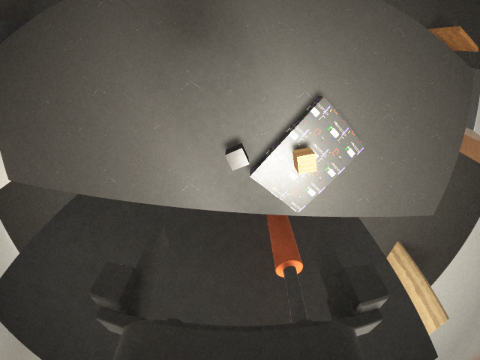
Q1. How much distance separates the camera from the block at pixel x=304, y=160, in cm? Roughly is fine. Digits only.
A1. 37

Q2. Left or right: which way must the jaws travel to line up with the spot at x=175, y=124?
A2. left

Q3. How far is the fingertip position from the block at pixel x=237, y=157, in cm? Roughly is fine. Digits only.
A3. 30

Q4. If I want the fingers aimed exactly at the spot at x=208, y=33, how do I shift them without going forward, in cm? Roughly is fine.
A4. left 6, up 20

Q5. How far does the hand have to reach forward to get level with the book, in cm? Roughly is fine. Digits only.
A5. 30

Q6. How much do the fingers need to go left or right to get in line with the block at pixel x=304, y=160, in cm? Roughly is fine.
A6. right 12

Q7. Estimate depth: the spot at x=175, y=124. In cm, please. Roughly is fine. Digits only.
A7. 40

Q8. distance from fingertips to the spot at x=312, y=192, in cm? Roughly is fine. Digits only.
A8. 38

